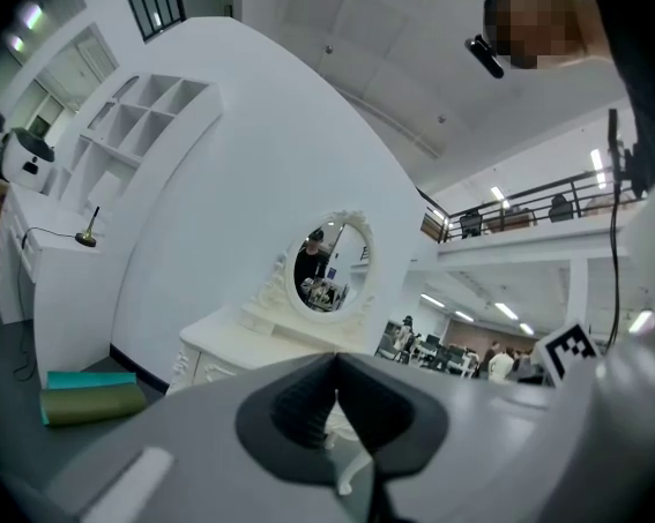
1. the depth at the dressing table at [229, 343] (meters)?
0.549
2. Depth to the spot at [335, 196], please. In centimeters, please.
104.5
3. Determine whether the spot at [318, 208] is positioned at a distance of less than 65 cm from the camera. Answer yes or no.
No.
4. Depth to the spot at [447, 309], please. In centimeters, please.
509.9
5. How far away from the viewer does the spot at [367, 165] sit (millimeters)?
1126
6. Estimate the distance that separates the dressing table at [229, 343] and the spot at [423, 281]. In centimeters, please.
504.4
